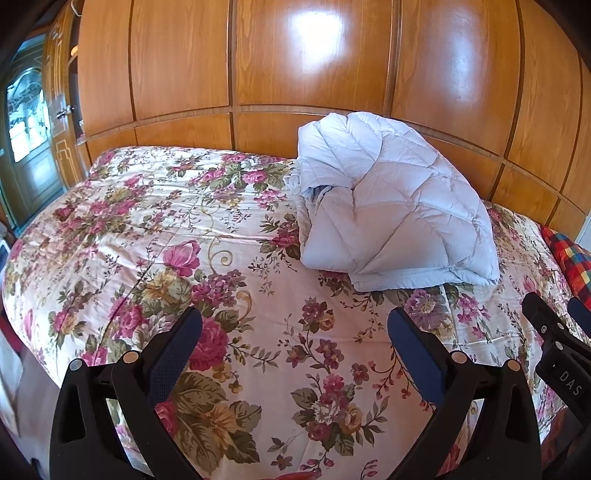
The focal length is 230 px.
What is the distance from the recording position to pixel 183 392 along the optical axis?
154 millimetres

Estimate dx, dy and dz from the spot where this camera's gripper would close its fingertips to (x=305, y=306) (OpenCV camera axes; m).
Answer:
(0.010, 0.028, 0.108)

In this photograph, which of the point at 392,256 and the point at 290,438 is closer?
the point at 290,438

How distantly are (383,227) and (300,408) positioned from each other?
7.17 inches

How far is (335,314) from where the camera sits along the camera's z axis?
0.231 meters

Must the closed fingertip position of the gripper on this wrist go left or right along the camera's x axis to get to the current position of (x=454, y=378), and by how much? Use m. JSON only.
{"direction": "right", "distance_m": 0.053}

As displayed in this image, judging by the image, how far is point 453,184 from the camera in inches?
10.09

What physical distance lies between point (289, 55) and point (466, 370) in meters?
0.607

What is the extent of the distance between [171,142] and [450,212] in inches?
29.04

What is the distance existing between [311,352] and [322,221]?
130 mm

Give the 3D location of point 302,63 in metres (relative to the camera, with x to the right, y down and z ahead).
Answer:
(0.015, -0.431, 0.409)

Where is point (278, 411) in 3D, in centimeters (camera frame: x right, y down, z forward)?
(-1.4, 13.3, 15.0)

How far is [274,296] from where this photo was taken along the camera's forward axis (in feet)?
0.815

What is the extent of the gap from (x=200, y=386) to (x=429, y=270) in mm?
264

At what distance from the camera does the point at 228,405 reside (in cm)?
15.1

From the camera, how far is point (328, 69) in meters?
0.411

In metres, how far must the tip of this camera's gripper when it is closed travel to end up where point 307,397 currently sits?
0.096

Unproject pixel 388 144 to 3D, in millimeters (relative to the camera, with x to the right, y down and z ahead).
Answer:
(134, -150, 289)

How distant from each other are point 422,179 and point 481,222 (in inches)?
3.96

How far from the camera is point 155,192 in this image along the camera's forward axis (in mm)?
428

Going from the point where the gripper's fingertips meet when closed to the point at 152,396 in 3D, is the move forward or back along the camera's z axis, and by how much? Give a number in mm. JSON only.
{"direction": "back", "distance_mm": 78}

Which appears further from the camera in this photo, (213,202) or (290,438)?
(213,202)

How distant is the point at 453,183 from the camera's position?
0.257 meters

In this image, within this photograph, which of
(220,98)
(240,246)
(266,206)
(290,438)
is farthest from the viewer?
(220,98)

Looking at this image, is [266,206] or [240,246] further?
[266,206]

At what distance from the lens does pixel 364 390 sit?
0.537ft

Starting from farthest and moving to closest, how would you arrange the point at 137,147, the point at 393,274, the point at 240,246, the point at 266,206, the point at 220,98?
the point at 137,147
the point at 220,98
the point at 266,206
the point at 240,246
the point at 393,274
